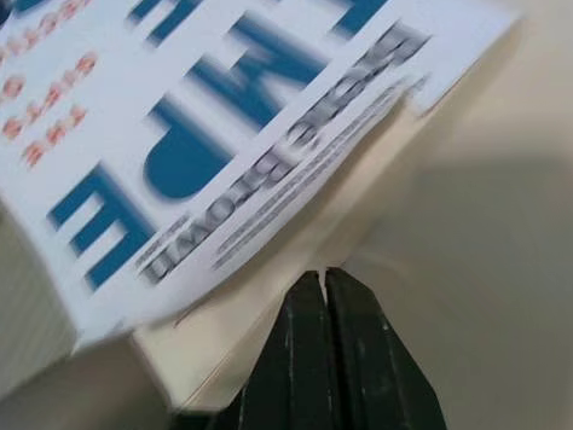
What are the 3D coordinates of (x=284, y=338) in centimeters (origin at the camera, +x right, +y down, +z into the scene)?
(0.0, 2.0, 7.8)

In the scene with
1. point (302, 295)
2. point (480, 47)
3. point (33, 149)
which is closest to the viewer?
point (302, 295)

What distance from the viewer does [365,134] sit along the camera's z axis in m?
0.12

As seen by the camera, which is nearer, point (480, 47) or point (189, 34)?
point (480, 47)

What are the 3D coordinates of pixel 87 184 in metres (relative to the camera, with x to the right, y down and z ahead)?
(-0.057, -0.009, 0.140)

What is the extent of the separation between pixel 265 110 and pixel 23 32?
0.305 feet

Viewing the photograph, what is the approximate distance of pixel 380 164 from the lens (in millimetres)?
120

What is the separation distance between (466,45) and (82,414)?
225mm

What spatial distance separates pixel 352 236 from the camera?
0.416 ft

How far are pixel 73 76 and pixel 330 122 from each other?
86 mm

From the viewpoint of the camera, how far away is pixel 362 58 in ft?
0.43

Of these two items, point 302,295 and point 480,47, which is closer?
point 302,295

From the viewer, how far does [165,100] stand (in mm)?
145

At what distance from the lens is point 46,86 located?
0.510 feet

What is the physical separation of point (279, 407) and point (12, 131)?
13.1 cm

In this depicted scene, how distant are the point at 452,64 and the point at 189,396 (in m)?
0.10

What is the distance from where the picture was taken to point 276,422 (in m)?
0.07

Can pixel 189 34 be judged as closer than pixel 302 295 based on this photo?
No

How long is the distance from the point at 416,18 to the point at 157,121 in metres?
0.08

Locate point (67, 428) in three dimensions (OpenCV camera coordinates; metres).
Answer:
(-0.101, 0.099, 0.222)

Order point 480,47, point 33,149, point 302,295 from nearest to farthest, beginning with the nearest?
point 302,295, point 480,47, point 33,149

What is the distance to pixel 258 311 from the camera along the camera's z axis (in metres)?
0.12

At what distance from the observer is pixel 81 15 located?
0.536ft
